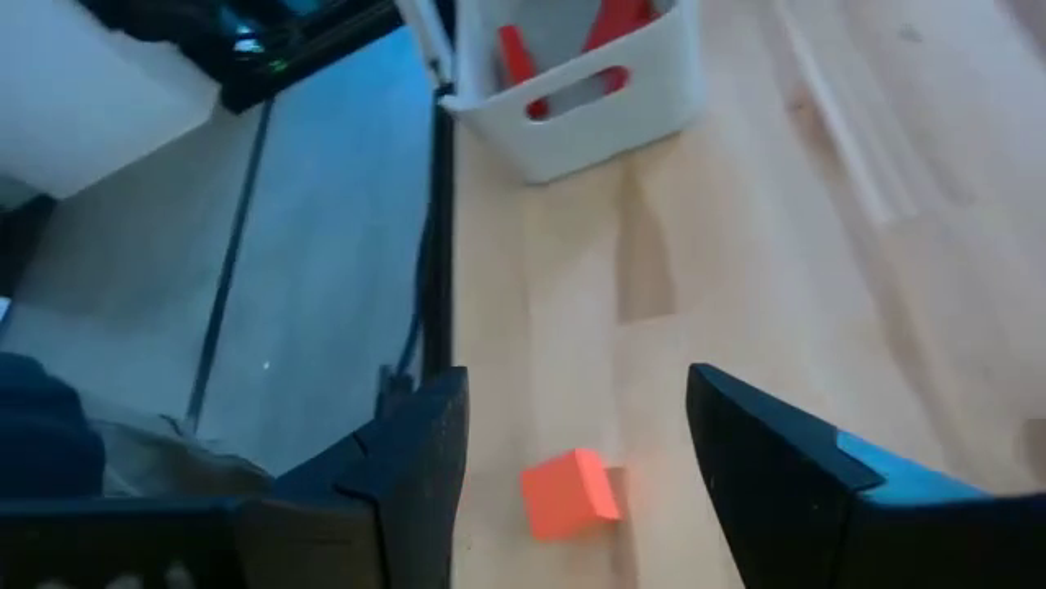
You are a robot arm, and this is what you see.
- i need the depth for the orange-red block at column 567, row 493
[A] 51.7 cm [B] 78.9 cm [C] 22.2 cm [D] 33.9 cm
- C
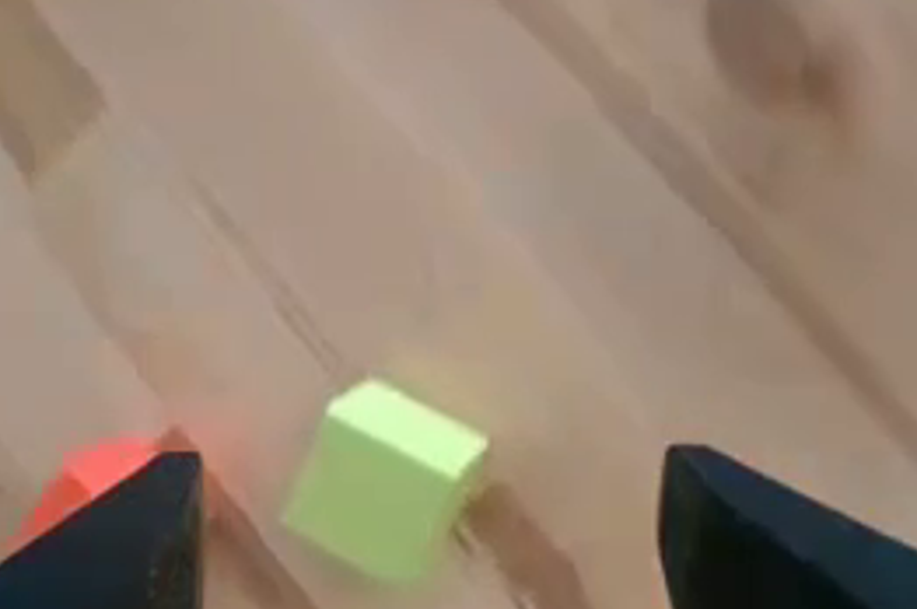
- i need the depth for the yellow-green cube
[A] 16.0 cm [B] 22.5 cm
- B
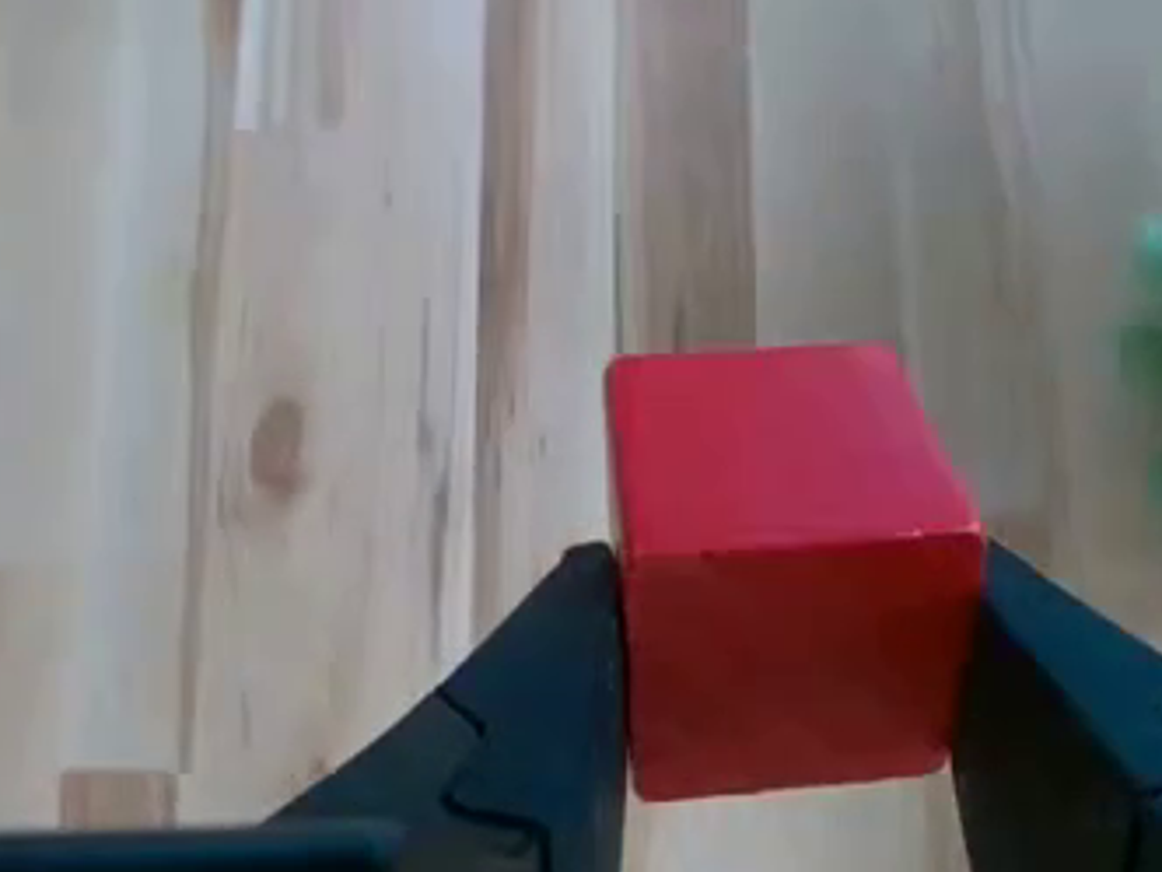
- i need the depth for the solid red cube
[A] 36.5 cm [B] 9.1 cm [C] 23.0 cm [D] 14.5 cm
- B
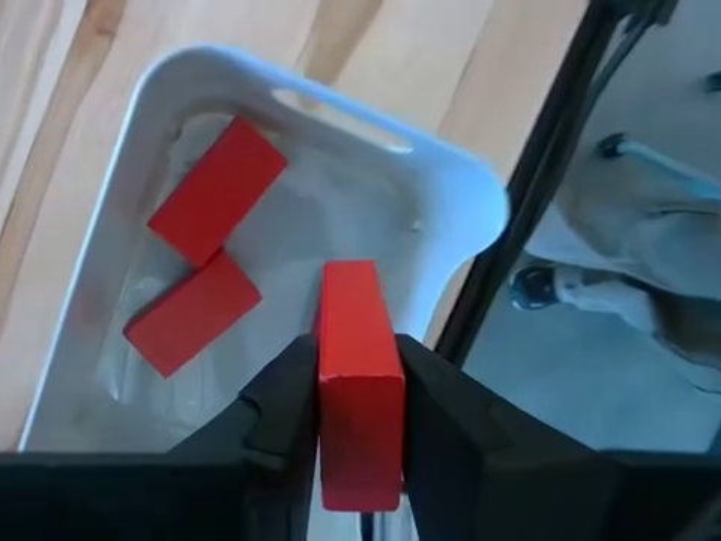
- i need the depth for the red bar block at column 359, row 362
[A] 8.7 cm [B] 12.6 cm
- A
